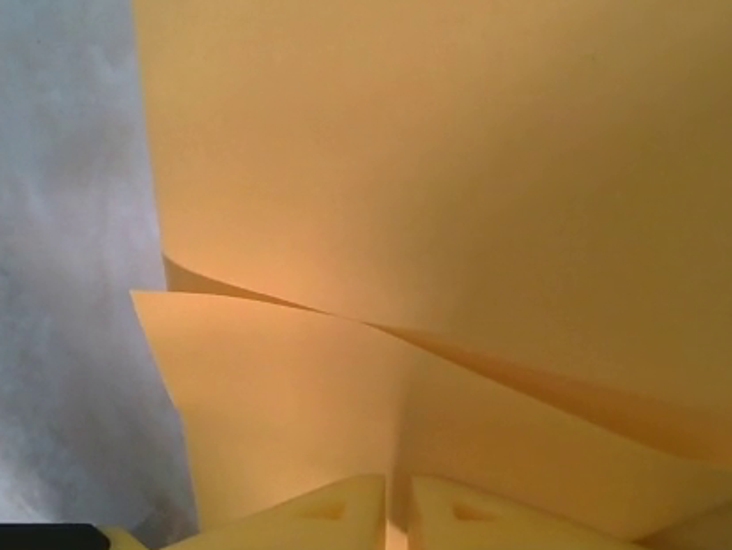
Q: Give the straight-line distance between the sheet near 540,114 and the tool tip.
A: Close to 56 millimetres.
